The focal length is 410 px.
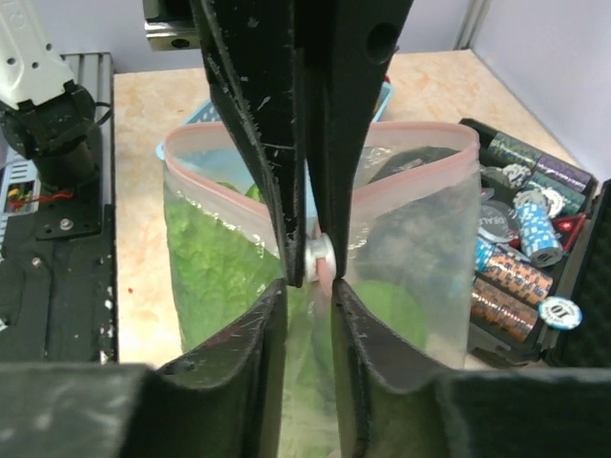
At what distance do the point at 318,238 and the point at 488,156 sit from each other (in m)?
0.520

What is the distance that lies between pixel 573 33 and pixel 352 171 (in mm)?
762

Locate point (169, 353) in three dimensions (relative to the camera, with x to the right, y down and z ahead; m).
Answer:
(-0.138, 0.127, 0.423)

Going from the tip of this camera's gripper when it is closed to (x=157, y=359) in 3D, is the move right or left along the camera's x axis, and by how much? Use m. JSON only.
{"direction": "left", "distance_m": 0.151}

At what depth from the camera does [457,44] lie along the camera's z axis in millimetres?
908

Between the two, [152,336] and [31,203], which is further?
[31,203]

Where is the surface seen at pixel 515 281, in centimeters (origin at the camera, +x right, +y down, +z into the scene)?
(22.4, 5.7, 43.1)

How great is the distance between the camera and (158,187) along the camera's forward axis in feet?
1.836

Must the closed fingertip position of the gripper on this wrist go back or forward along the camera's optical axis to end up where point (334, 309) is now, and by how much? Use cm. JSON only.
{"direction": "back", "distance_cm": 3.0}

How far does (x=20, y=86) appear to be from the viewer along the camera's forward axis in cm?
40.2

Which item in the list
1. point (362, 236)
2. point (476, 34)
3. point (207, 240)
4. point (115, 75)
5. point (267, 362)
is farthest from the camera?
point (476, 34)

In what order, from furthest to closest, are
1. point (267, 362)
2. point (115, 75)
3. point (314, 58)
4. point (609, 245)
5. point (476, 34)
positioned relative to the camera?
point (476, 34) > point (115, 75) > point (609, 245) > point (314, 58) > point (267, 362)

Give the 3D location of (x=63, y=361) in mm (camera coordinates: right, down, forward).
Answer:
(-235, 129, 407)

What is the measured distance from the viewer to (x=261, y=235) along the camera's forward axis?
0.549ft

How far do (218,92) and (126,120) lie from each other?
0.574 m

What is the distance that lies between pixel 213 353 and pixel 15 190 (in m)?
0.570

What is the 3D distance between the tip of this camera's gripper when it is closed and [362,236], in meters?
0.031

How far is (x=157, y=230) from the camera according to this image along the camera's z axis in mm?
517

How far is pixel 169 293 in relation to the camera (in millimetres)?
464

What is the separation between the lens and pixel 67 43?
71.8 centimetres

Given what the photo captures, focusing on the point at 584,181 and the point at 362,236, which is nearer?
the point at 362,236

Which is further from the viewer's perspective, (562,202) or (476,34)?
(476,34)

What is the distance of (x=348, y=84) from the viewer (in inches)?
4.07

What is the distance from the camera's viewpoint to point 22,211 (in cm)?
51.4

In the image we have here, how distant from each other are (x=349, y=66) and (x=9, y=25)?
410 mm

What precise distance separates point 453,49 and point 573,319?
720mm

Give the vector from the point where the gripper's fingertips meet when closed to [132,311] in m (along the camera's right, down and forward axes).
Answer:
(-0.188, 0.067, 0.300)
